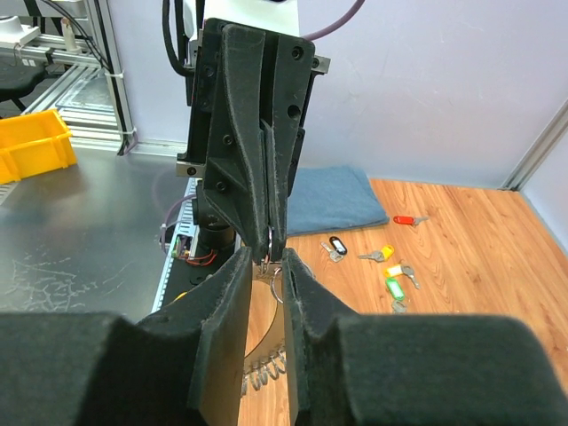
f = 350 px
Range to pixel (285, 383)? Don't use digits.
Four hundred ninety-three millimetres
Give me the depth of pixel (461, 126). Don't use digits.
Eight hundred twenty-six millimetres
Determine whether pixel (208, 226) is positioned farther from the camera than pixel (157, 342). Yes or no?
Yes
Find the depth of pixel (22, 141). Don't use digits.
Seven hundred thirty-four millimetres
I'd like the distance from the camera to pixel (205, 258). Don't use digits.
Six hundred nineteen millimetres
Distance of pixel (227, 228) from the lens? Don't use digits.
Five hundred ninety-eight millimetres
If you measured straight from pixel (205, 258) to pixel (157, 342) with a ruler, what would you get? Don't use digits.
Five hundred ninety-three millimetres
